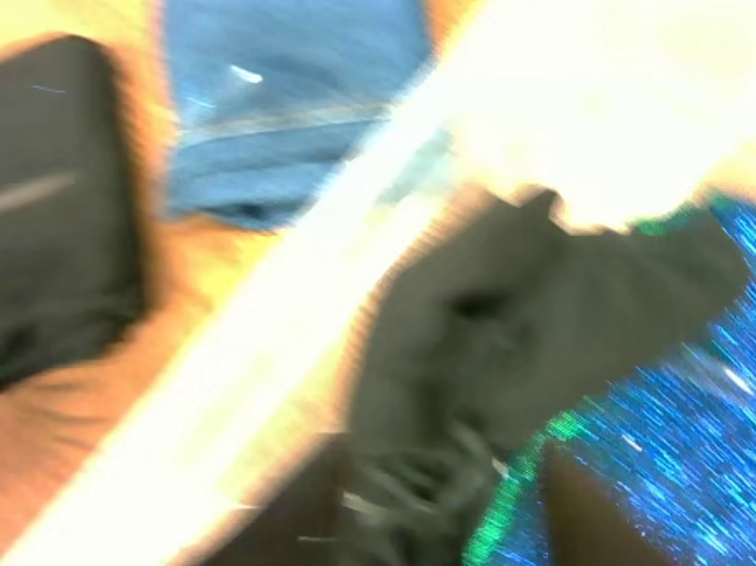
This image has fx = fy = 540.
horizontal and vertical end effector correction for the blue jeans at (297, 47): 0.088 m left / 0.058 m up.
remaining end effector advance to the blue jeans: 0.283 m.
